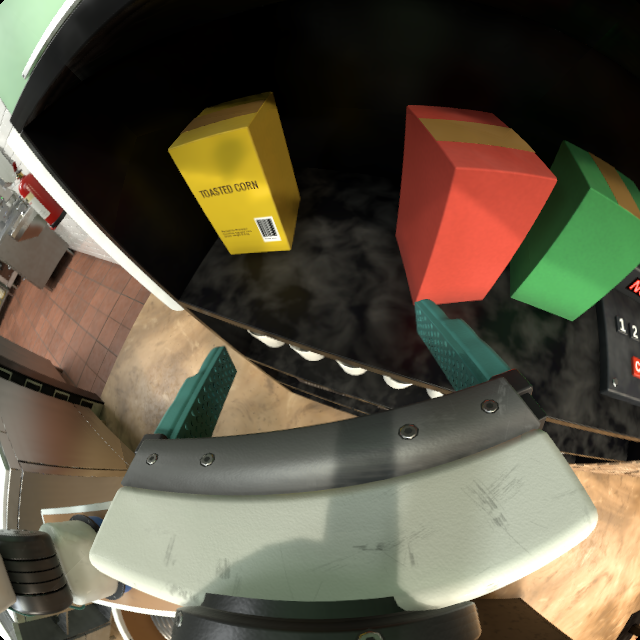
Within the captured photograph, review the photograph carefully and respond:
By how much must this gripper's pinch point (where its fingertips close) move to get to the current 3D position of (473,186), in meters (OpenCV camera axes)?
(0.109, -0.106, 0.003)

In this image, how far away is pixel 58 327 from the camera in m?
1.667

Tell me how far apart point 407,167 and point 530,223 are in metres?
0.139

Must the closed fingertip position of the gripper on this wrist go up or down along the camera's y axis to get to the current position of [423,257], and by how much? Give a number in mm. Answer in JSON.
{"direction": "up", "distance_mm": 74}

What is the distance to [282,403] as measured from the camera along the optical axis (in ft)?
3.880

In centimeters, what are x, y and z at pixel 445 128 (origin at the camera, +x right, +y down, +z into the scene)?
(10.3, -15.7, 16.7)

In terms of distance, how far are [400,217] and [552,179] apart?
0.672 ft

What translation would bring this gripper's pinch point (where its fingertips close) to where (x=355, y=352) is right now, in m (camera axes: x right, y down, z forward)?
(0.041, 0.026, 0.156)

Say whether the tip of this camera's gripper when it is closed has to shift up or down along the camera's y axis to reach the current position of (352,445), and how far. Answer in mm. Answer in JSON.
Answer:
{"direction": "down", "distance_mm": 17}

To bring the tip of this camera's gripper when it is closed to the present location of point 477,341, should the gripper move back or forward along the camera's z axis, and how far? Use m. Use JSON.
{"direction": "back", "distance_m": 0.057}

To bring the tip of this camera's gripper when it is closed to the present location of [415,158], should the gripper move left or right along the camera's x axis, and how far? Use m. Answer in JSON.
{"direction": "right", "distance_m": 0.091}

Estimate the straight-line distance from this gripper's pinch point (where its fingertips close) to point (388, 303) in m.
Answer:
0.198

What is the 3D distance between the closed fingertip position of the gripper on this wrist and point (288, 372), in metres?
0.465

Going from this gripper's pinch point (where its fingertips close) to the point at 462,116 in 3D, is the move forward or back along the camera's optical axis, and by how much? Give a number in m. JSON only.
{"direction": "forward", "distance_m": 0.026}

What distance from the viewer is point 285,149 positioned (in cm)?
33.2

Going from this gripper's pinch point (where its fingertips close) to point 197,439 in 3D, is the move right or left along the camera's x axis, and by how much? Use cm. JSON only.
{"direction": "left", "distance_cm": 3.5}

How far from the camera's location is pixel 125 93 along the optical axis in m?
0.167

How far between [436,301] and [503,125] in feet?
0.720

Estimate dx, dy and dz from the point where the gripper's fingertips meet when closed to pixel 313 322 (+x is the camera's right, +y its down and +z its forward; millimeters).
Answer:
(-8, -8, 180)

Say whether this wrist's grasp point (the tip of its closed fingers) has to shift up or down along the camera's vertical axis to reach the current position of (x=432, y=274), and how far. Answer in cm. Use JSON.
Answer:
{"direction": "up", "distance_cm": 5.7}
